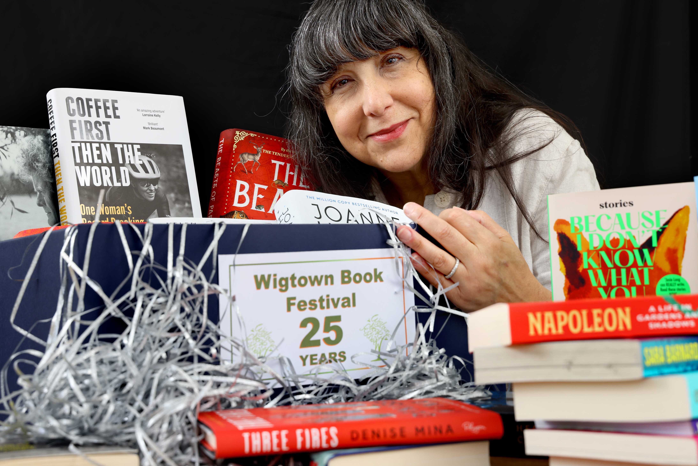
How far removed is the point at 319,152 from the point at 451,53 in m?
0.40

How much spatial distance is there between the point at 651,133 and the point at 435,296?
1.18 m

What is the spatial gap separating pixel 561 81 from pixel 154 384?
1479 millimetres

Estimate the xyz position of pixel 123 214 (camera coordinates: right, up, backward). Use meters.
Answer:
(-0.40, 0.03, -1.12)

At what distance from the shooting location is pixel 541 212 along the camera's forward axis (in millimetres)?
1409

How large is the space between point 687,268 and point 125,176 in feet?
3.01

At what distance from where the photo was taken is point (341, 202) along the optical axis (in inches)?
36.2

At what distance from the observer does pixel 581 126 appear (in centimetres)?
176

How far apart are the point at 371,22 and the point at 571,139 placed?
53cm

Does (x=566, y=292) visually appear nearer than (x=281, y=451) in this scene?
No

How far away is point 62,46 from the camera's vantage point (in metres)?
1.56

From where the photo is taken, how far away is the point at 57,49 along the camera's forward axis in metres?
1.56

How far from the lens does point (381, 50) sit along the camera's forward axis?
133 centimetres

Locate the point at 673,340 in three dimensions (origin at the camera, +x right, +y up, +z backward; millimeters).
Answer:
(284, -94, -548)

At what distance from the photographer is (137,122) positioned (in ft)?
3.93

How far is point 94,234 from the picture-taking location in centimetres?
68

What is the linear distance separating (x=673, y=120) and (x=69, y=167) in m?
1.50

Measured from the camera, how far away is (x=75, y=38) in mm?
1573

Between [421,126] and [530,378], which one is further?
[421,126]

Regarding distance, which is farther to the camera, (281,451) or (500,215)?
(500,215)

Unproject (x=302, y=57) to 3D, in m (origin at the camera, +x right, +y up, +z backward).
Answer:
(-0.10, 0.40, -1.42)

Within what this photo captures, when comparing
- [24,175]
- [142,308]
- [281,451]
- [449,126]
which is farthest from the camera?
[449,126]

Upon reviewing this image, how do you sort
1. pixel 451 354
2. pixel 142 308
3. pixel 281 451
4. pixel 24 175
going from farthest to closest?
pixel 24 175
pixel 451 354
pixel 142 308
pixel 281 451
